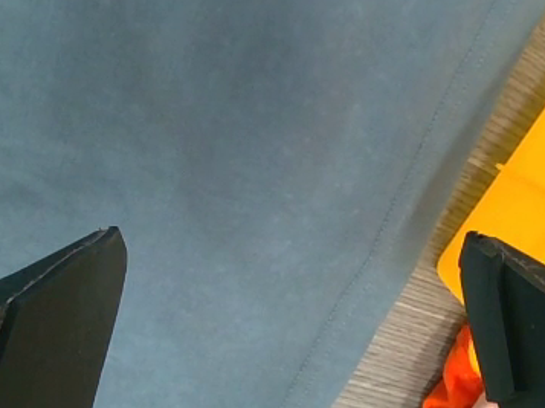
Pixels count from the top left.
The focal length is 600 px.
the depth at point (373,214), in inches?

8.8 in.

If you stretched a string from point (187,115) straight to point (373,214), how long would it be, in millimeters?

80 mm.

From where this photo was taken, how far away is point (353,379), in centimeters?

25.3 cm.

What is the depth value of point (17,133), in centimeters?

18.0 cm.

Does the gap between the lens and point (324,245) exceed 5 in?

Yes.

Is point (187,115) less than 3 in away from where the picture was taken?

No.

